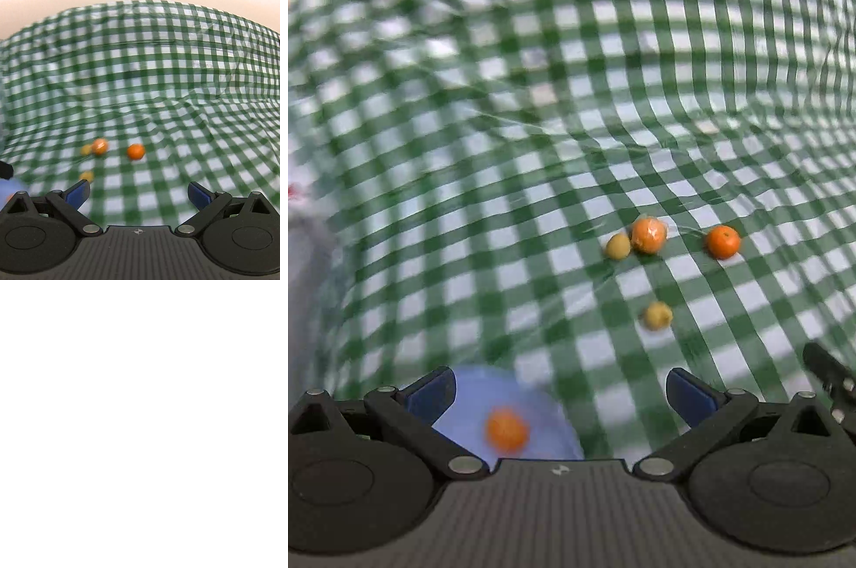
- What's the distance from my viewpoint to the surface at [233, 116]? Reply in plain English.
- The surface at [233, 116] lies at roughly 0.497 meters from the camera.
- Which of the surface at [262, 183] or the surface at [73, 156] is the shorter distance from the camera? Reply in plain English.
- In the depth comparison of the surface at [262, 183] and the surface at [73, 156], the closer one is the surface at [262, 183].
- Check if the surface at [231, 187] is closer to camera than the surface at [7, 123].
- yep
